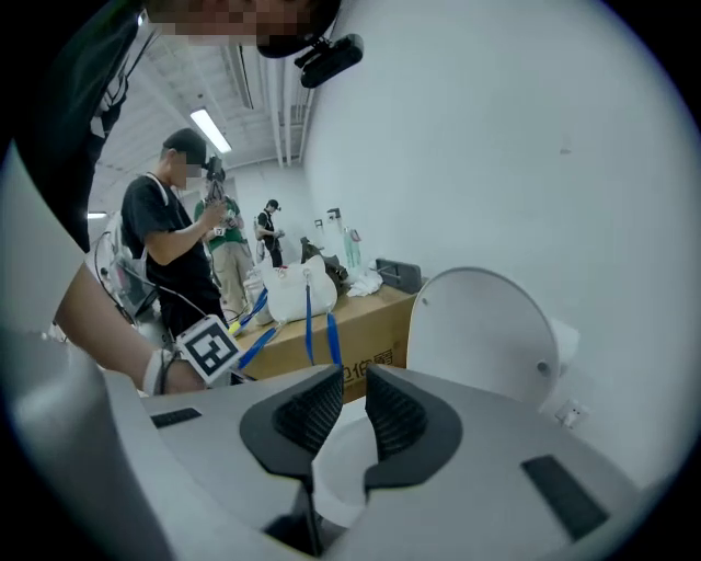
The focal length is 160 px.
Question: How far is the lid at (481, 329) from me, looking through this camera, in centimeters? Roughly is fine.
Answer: Approximately 26 cm.

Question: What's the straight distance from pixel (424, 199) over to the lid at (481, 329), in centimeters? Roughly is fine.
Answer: The distance is about 54 cm.

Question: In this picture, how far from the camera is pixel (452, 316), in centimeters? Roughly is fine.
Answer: Maybe 33 cm.

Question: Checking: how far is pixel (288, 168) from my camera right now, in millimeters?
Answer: Its depth is about 3179 mm.

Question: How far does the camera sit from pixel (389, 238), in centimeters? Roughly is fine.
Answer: 93 cm from the camera.

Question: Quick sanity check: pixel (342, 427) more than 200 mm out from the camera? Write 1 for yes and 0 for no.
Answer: 1

